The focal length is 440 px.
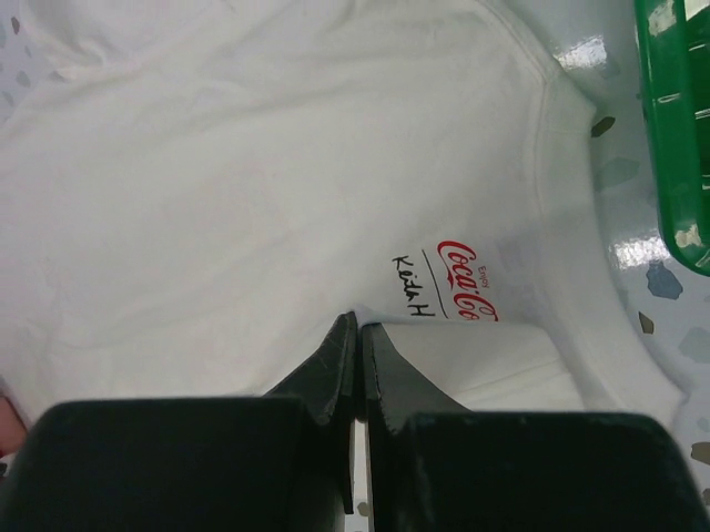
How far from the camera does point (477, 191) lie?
0.223 m

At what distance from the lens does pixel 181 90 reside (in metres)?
0.274

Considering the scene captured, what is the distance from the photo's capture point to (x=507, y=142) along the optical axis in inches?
8.25

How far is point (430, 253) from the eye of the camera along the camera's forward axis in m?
0.245

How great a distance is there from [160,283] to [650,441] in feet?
1.186

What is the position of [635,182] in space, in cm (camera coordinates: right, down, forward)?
(12.2, -4.1, 19.4)

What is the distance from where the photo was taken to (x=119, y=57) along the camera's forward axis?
0.284 metres

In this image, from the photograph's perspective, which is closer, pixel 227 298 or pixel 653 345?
pixel 653 345

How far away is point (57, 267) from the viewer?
394 mm

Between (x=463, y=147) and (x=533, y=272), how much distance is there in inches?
2.89

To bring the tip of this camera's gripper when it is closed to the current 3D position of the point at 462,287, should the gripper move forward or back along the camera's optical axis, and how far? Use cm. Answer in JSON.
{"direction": "forward", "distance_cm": 9.5}

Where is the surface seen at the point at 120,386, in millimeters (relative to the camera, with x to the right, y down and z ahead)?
(-236, 110, 420)

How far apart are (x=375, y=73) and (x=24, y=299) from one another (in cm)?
42.8

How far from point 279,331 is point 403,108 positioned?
174mm

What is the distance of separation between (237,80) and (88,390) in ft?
1.212

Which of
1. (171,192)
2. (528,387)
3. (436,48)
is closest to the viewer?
(436,48)

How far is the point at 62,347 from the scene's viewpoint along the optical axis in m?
0.437

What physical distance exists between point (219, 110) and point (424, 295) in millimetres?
169

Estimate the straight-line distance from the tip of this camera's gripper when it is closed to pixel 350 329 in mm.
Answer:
23

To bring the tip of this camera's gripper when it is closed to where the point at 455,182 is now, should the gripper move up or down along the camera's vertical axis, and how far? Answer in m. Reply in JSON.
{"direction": "up", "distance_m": 0.065}

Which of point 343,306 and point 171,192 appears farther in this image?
point 171,192

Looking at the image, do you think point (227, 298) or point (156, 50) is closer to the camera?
point (156, 50)

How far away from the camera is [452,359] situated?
0.846ft

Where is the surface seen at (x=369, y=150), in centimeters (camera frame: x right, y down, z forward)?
(0.3, -6.7, 23.8)

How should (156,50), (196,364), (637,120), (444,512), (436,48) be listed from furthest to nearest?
(196,364)
(156,50)
(436,48)
(637,120)
(444,512)

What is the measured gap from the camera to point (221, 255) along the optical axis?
0.308 meters

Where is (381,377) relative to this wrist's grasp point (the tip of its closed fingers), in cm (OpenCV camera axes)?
(0.5, 0.4, -5.9)
